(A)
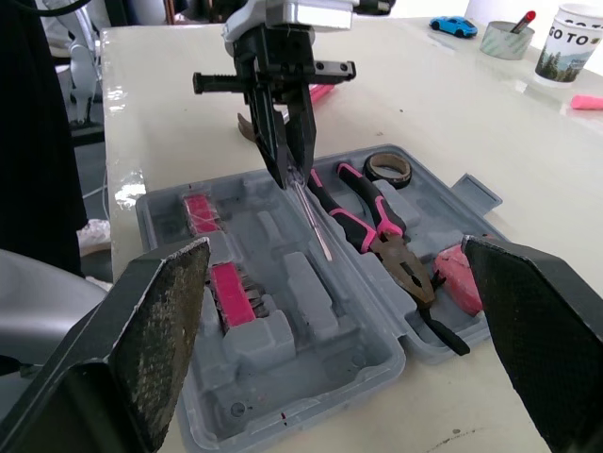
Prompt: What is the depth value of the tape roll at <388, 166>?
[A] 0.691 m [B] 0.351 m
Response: B

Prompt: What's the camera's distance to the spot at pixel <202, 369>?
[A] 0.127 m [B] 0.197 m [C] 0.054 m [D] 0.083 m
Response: B

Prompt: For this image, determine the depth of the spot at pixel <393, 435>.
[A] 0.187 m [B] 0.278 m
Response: A

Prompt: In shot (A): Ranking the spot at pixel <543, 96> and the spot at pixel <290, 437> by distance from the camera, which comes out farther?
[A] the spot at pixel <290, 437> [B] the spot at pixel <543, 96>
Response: B

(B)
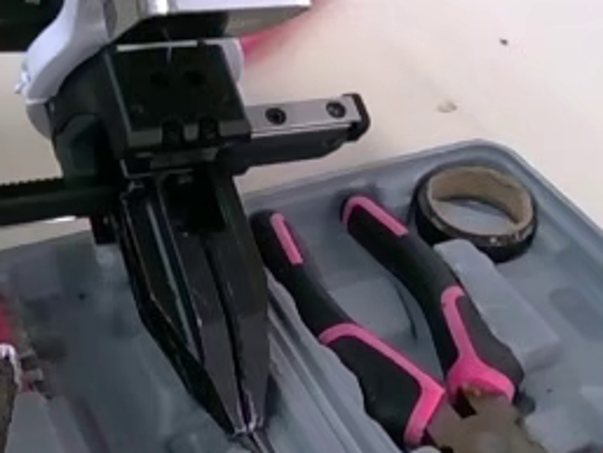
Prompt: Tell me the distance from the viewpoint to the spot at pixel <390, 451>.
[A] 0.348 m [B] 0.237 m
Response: B

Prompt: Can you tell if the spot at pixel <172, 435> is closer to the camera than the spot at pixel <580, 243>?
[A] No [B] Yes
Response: B

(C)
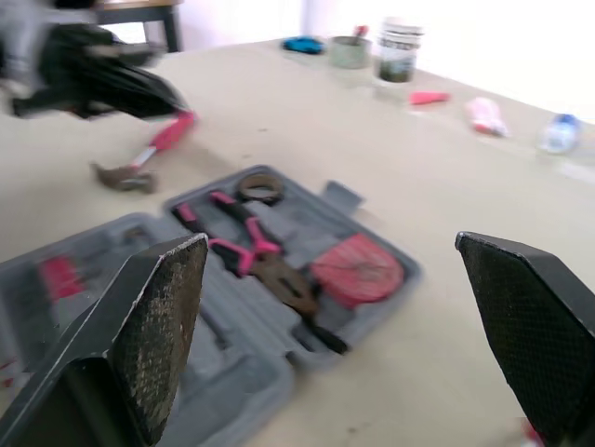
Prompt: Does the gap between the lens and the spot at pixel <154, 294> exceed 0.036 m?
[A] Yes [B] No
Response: A

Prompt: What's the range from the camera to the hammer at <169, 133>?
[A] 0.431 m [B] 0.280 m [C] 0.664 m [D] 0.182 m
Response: A

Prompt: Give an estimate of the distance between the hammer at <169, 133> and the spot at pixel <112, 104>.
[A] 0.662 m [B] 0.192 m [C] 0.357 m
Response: B

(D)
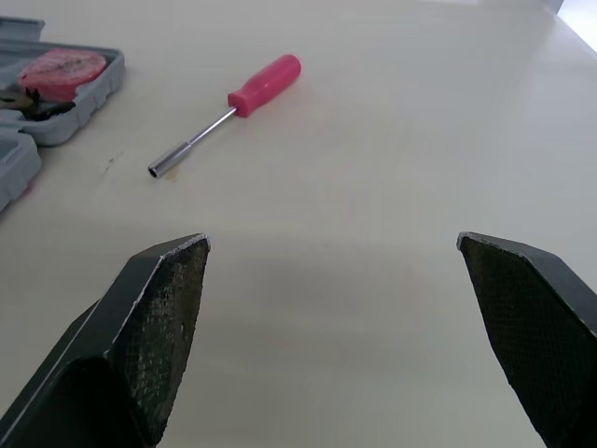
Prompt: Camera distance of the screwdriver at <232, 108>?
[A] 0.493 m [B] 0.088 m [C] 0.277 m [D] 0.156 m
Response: C

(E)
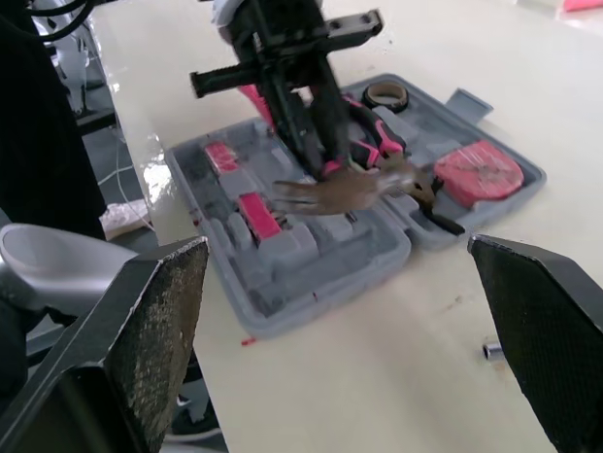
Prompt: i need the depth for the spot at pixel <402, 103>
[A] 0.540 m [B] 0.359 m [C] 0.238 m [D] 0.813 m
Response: B

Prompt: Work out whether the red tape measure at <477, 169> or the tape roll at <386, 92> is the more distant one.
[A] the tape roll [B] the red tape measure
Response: A

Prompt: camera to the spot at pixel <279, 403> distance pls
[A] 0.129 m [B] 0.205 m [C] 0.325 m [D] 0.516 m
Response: B

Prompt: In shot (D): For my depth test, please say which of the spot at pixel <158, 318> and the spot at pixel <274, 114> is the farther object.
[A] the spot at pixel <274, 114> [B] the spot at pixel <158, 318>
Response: A

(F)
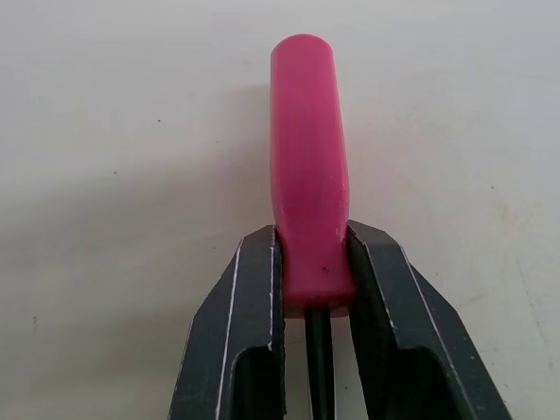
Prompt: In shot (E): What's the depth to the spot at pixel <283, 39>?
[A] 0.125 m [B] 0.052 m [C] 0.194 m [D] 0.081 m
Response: C

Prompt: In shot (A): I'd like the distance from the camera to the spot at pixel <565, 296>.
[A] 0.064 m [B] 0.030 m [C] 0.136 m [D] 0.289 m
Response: A

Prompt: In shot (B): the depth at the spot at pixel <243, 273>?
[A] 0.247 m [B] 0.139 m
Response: A

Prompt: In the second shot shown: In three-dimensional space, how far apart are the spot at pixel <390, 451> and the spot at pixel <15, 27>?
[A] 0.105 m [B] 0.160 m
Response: B

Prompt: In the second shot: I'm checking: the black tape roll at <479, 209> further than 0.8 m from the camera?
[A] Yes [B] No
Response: B

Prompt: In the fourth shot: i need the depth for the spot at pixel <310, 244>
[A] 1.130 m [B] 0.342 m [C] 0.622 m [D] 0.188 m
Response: D

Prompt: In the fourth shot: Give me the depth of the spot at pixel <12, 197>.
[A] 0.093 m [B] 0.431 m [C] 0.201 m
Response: C

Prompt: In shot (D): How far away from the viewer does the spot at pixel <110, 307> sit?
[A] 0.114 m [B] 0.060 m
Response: B

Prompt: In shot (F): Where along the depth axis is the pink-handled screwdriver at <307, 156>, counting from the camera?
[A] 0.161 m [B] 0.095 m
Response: B

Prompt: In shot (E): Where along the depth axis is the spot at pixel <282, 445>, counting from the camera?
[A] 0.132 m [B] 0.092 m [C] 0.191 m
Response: C

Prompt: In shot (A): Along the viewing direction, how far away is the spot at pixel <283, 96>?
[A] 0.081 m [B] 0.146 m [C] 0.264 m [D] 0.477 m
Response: C

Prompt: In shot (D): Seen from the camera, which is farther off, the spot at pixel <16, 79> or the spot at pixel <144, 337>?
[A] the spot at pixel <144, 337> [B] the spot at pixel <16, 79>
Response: B

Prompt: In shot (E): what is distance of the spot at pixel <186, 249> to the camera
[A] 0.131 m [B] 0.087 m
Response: B

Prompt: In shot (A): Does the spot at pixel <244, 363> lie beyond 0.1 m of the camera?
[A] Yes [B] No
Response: A

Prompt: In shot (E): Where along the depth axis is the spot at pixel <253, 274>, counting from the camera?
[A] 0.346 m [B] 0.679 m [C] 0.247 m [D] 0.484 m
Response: C

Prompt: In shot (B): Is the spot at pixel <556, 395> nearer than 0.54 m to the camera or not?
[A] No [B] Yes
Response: B

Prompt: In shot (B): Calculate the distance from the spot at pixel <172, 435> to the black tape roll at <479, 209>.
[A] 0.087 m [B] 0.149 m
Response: B

